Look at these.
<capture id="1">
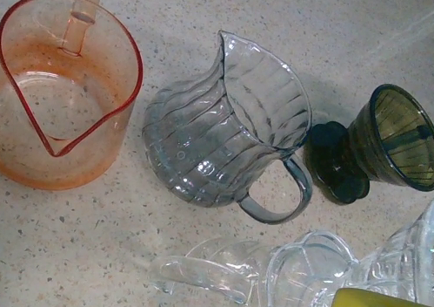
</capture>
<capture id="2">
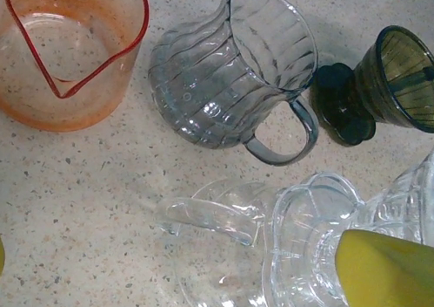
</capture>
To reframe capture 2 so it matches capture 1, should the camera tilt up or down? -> up
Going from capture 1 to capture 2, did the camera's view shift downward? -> yes
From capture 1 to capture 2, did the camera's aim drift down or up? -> down
